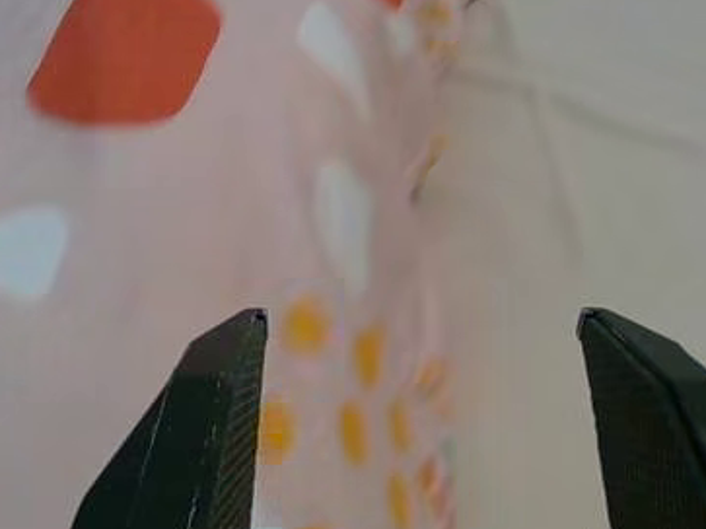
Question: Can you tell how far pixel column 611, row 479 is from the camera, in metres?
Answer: 0.101 m.

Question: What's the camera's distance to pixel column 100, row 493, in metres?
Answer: 0.075 m.

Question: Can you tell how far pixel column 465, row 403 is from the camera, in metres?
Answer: 0.301 m.

